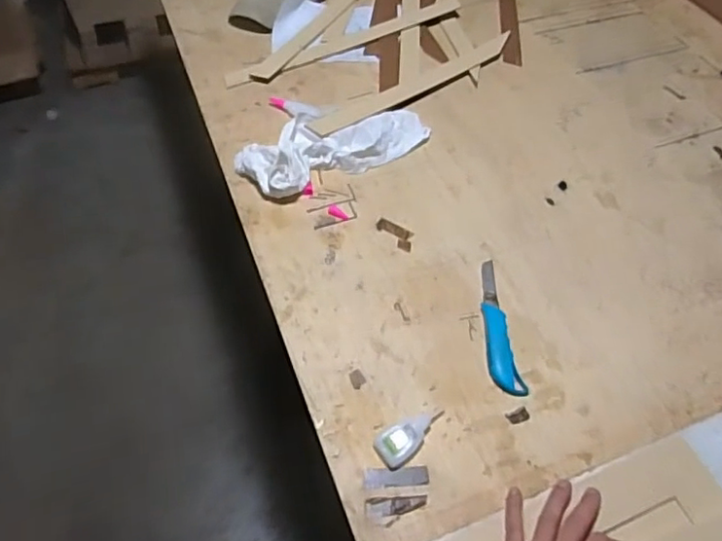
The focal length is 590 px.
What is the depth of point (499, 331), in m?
0.82
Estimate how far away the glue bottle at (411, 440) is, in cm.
72.1
